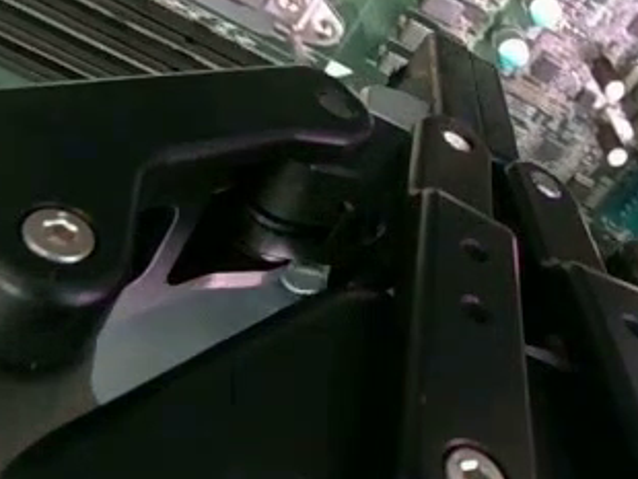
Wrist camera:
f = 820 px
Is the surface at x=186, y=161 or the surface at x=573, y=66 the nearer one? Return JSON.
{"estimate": "surface at x=186, y=161"}

